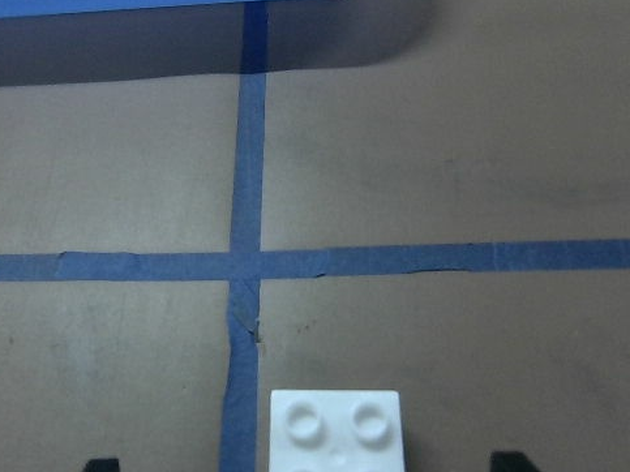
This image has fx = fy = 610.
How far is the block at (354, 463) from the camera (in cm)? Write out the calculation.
Physical span ≈ 3.1 cm
Endpoints: (270, 462), (403, 464)
Span in the image = √((403 - 270)² + (464 - 462)²) = 133 px
Depth = focal length · physical span / span in the image = 610 · 3.1 / 133 = 14.2 cm
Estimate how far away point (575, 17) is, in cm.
22.8
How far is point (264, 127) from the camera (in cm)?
21.9
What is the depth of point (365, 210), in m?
0.198
